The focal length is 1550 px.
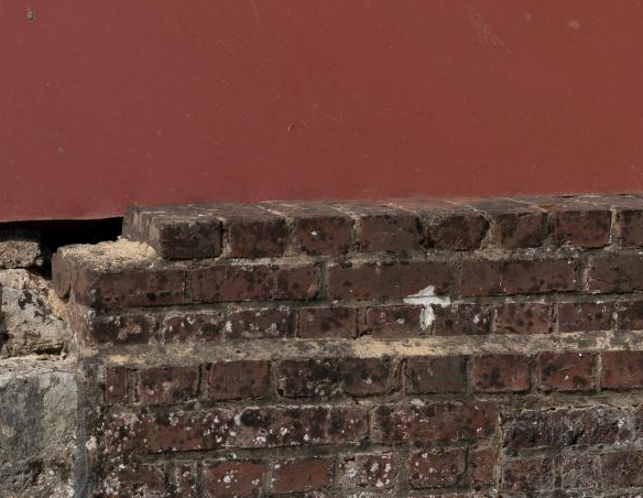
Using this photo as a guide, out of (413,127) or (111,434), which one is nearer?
(111,434)

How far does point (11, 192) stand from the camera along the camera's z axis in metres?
3.19

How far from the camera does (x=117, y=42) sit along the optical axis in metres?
3.47

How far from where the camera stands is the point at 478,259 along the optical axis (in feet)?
10.8

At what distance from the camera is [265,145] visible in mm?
3439

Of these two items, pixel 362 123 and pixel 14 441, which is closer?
pixel 14 441

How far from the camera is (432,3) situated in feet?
12.6

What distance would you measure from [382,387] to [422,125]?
70 centimetres

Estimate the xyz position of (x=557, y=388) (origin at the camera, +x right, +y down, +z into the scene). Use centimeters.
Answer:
(50, 30, 333)

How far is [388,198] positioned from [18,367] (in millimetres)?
939

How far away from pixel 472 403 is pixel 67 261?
0.90 metres

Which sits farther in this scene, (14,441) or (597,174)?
(597,174)

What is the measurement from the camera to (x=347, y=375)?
318 cm

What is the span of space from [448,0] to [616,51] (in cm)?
43

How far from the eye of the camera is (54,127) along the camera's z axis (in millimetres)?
3288

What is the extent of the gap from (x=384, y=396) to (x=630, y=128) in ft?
3.28

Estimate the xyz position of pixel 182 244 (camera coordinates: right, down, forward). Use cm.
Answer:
(-28, -1, 309)

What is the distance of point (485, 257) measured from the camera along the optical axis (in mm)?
3306

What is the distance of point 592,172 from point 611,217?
27 centimetres

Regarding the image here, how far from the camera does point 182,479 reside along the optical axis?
309cm

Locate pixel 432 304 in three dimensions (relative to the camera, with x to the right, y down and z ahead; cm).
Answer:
(23, 12, 328)
